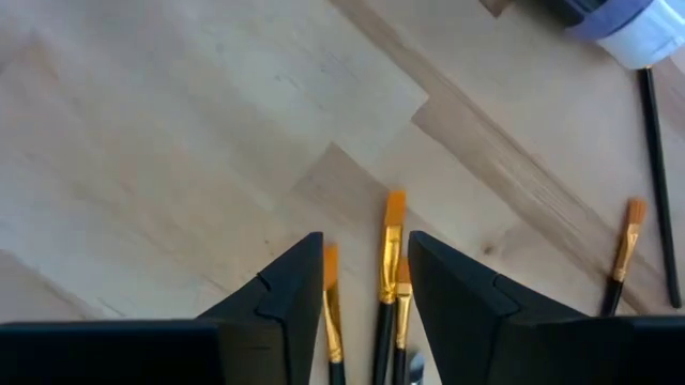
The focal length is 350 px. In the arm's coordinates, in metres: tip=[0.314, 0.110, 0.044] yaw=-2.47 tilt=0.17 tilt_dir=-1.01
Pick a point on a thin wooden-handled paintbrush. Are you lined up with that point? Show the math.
Thin wooden-handled paintbrush: pixel (636, 213)
Where the gripper would land: (361, 205)
Gap right in the picture ~ 0.139 m
Gap up in the picture ~ -0.005 m
Picture right, in the arm's axes = (cos(yaw), sin(yaw)) = (cos(-2.47), sin(-2.47)) = (-0.783, -0.622)
Picture up, in the arm's axes = (-sin(yaw), cos(yaw)) = (0.622, -0.783)
Move = gap right * picture right + gap up * picture up = 0.139 * (-0.783, -0.622) + (-0.005) * (0.622, -0.783) = (-0.112, -0.083) m
Goal = tip + move = (0.314, 0.110) + (-0.112, -0.083) = (0.202, 0.027) m
Length of the move = sqrt((-0.112)**2 + (-0.083)**2) = 0.139 m
Lined up (within 0.02 m)? 0.139 >= 0.02, so no
